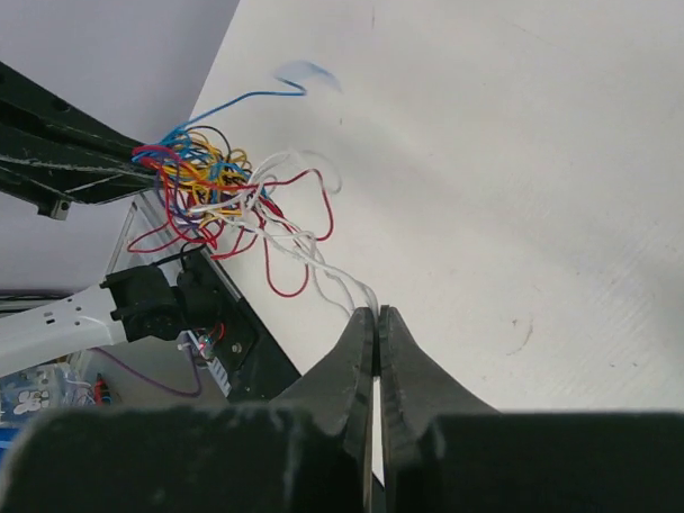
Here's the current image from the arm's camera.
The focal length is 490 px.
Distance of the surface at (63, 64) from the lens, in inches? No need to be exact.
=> 28
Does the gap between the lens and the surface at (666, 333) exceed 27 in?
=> Nope
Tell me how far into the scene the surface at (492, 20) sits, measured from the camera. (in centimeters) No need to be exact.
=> 45
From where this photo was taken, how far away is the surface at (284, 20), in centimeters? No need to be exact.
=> 65
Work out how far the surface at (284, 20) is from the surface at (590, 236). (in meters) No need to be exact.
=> 0.49
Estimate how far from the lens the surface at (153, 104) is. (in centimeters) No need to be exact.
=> 81
